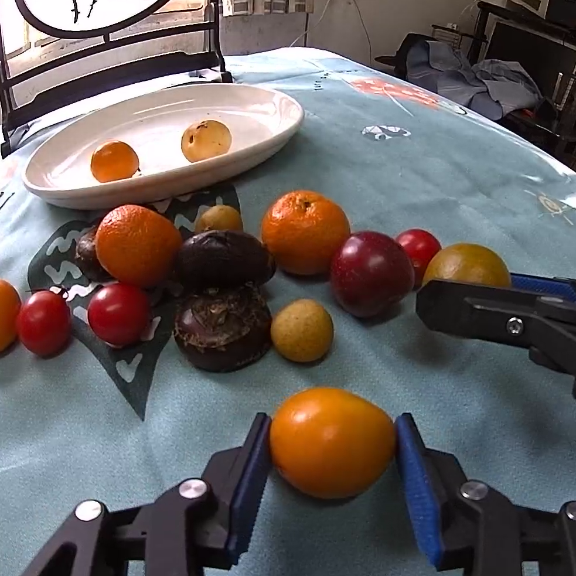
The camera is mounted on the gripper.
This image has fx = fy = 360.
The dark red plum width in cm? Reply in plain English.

The width across the dark red plum works out to 3.9 centimeters.

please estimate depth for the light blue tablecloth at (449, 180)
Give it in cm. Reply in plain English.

The range from the camera to the light blue tablecloth is 26.3 centimeters.

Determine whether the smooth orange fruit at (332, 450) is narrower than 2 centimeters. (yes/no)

no

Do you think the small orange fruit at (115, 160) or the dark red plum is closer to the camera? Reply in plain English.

Comparing the small orange fruit at (115, 160) and the dark red plum, the smaller distance from the camera belongs to the dark red plum.

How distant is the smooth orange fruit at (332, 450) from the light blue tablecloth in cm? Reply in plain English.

In the real scene, the light blue tablecloth and the smooth orange fruit at (332, 450) are separated by 24.4 centimeters, point to point.

